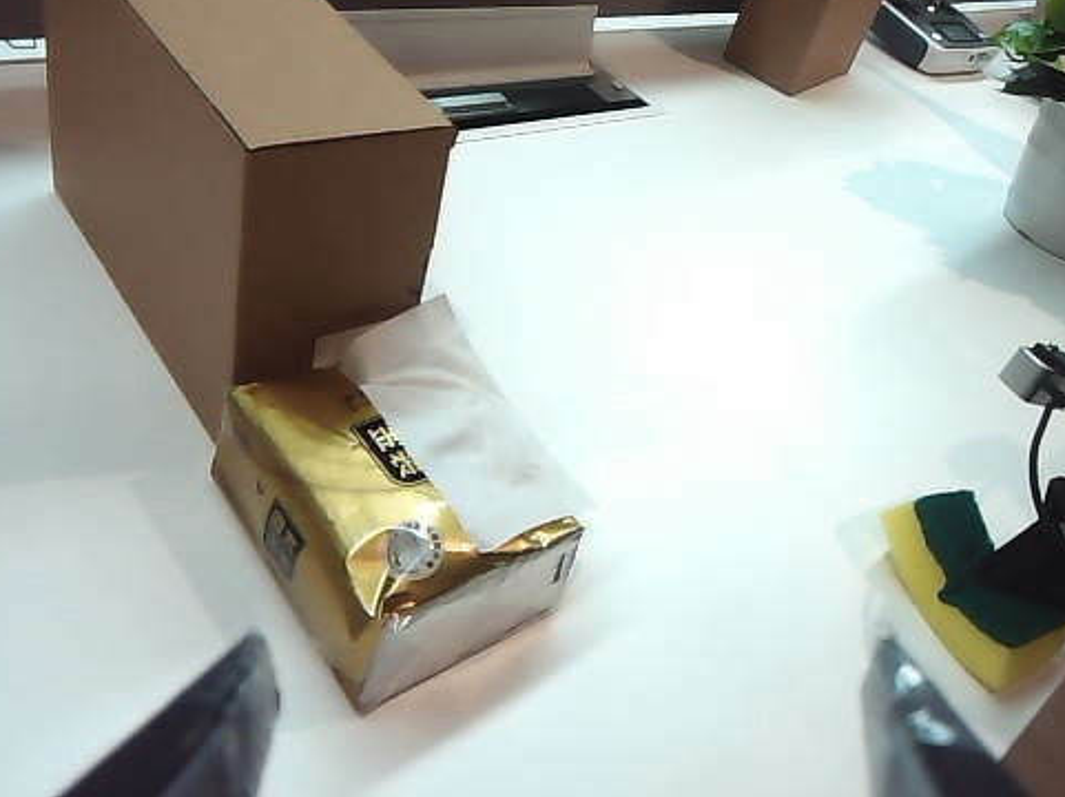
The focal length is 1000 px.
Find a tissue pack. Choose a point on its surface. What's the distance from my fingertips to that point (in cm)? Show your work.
Where the fingertips would meet: pixel (567, 673), depth ~ 9.5 cm
Tissue pack: pixel (384, 576), depth ~ 37.9 cm
Ahead = object depth - fingertip depth = 37.9 - 9.5 = 28.4 cm
Right of the fingertips ~ -9.7 cm
Down from the fingertips ~ 7.7 cm
Distance = sqrt(ahead**2 + right**2 + down**2) = sqrt(28.4**2 + (-9.7)**2 + 7.7**2) = 31.0 cm
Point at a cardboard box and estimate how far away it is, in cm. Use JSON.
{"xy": [251, 162], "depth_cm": 37.6}
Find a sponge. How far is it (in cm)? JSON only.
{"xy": [1004, 634], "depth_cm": 51.4}
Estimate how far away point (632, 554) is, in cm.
50.2
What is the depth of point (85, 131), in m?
0.515
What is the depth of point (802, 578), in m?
0.523
